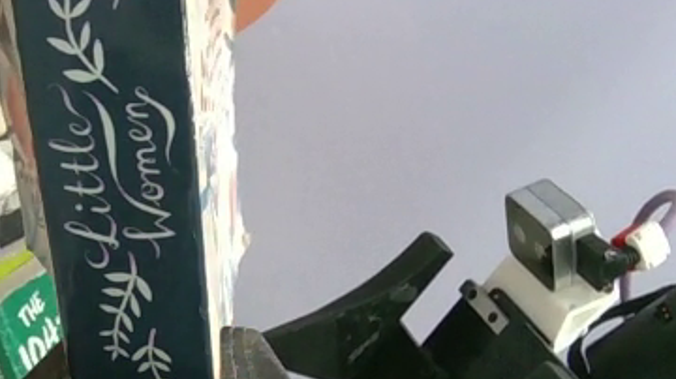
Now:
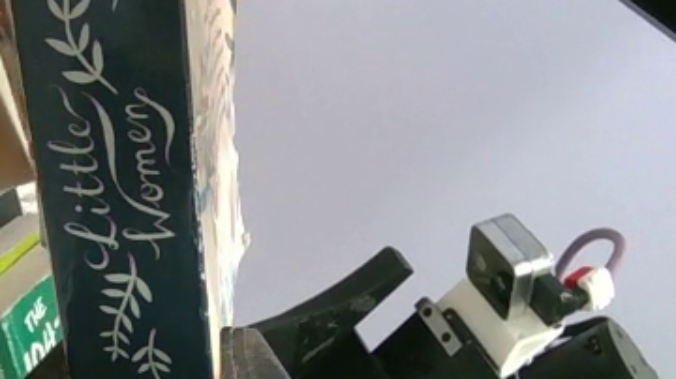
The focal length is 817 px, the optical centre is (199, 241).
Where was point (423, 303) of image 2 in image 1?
[467, 286]
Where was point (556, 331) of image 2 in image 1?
[610, 296]
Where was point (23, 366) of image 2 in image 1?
[20, 363]
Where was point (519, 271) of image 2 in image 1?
[556, 234]
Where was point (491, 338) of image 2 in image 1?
[540, 313]
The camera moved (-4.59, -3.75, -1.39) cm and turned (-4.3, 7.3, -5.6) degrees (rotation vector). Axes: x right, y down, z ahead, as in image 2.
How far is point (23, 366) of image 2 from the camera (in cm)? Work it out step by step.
Same point in image 1: (20, 363)
Lens distortion: small
With the camera's turn undone = (20, 363) rotated by (4.3, -7.3, 5.6) degrees = (-99, 281)
Shift in x = -99 - 23 = -122 px
Pixels from centre = -99 - 199 = -298 px
Depth = (focal length * move right - pixels from centre * move ahead) / shift = (817 * (-4.59) - (-298) * (-1.39)) / (-122) = (-3750.03 - 414.22) / (-122) = -4164.25 / (-122) = 34.1 cm
